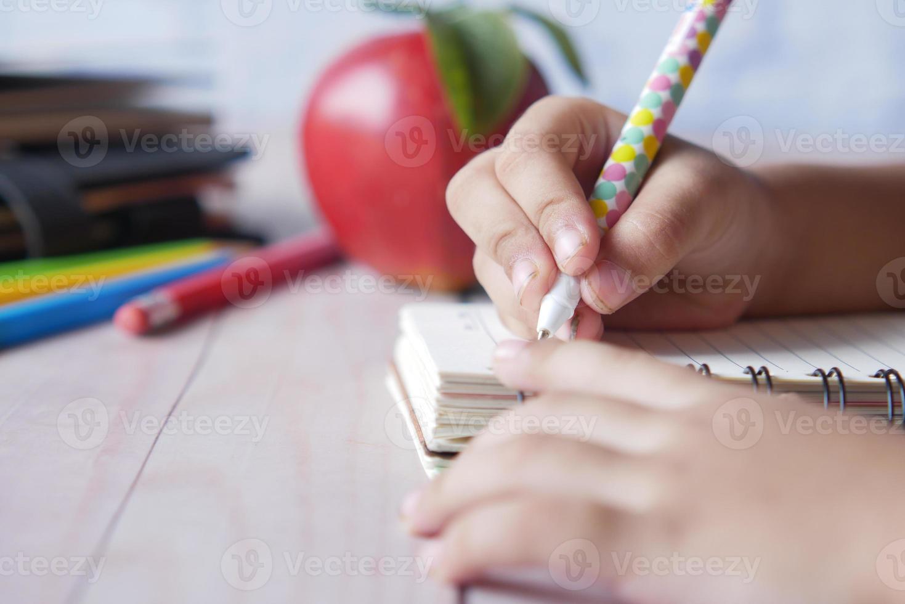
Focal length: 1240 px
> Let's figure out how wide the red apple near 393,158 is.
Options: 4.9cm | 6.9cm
6.9cm
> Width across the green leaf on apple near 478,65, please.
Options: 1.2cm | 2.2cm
2.2cm
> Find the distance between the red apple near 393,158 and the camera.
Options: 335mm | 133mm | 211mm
335mm
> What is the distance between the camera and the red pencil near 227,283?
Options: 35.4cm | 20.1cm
35.4cm
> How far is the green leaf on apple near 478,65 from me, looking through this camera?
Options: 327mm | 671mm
327mm
